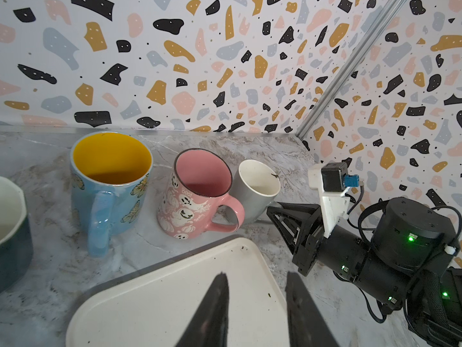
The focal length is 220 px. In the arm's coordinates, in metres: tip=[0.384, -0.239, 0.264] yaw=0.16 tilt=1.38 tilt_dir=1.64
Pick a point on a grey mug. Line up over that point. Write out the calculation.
Grey mug: pixel (261, 175)
Where the gripper would land: below the picture
Error right in the picture ~ 0.088 m
Error up in the picture ~ 0.264 m
Picture right, in the arm's axes = (cos(yaw), sin(yaw)) = (cos(0.16), sin(0.16)) = (0.987, 0.159)
Picture up, in the arm's axes = (-sin(yaw), cos(yaw)) = (-0.159, 0.987)
Move = error right * picture right + error up * picture up = 0.088 * (0.987, 0.159) + 0.264 * (-0.159, 0.987) = (0.045, 0.275) m
Goal = tip + move = (0.384, -0.239) + (0.045, 0.275) = (0.429, 0.036) m
Distance to move = sqrt(0.045**2 + 0.275**2) = 0.279 m
Lined up already (within 0.02 m)? 0.279 >= 0.02, so no
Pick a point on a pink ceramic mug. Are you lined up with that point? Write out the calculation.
Pink ceramic mug: pixel (201, 182)
Where the gripper would land: below the picture
Error right in the picture ~ -0.012 m
Error up in the picture ~ 0.222 m
Picture right, in the arm's axes = (cos(yaw), sin(yaw)) = (cos(0.16), sin(0.16)) = (0.987, 0.159)
Picture up, in the arm's axes = (-sin(yaw), cos(yaw)) = (-0.159, 0.987)
Move = error right * picture right + error up * picture up = -0.012 * (0.987, 0.159) + 0.222 * (-0.159, 0.987) = (-0.047, 0.217) m
Goal = tip + move = (0.384, -0.239) + (-0.047, 0.217) = (0.337, -0.022) m
Distance to move = sqrt((-0.047)**2 + 0.217**2) = 0.222 m
Lined up (within 0.02 m)? 0.222 >= 0.02, so no
